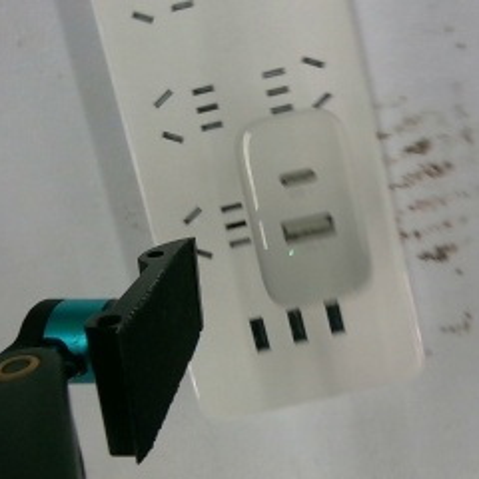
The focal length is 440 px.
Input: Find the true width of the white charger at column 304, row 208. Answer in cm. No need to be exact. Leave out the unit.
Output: 4
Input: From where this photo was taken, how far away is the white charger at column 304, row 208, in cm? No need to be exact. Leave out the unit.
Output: 15
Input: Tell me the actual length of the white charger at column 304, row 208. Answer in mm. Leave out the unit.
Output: 67
